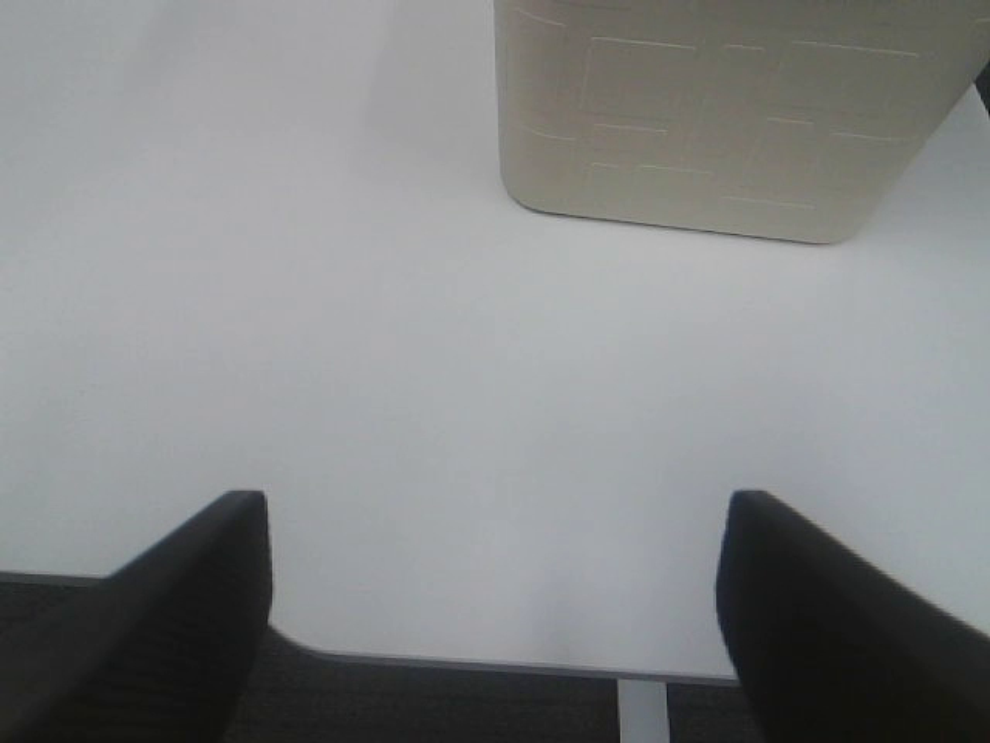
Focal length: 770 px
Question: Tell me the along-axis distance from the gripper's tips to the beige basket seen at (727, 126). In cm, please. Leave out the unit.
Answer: 22

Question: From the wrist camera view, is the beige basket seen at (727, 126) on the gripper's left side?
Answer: no

